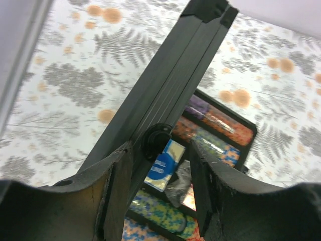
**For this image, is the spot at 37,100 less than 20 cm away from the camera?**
Nope

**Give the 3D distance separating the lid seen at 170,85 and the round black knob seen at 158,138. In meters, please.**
About 0.048 m

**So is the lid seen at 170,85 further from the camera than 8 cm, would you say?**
Yep

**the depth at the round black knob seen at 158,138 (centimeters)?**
About 16.1 cm

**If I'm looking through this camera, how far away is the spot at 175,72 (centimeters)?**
About 17.6 cm

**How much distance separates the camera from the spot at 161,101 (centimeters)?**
About 17.1 cm

